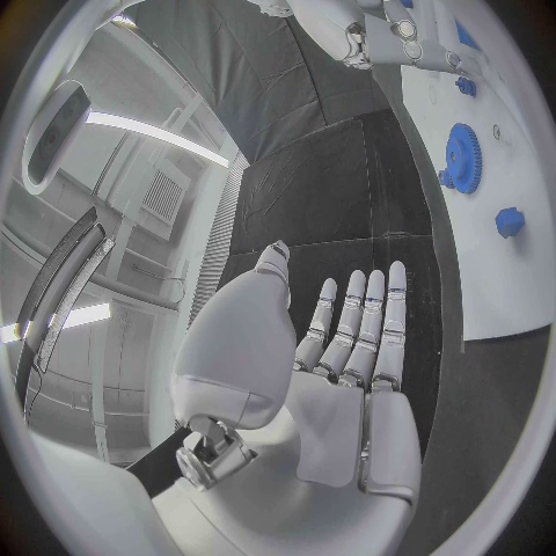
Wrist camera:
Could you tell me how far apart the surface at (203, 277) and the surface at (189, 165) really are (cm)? 167.4 cm
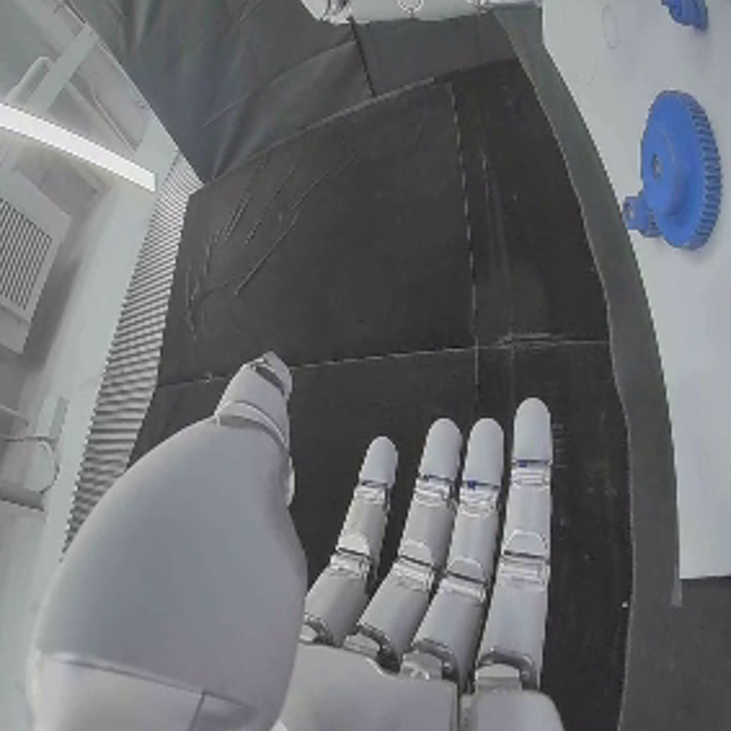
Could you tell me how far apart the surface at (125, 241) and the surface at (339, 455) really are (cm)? 188.7 cm
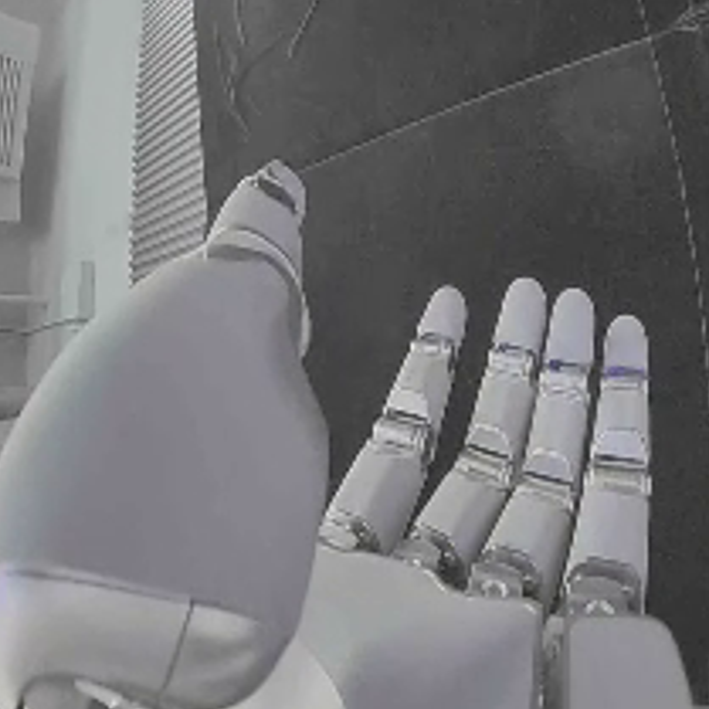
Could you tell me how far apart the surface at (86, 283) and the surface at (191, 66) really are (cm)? 93.4 cm
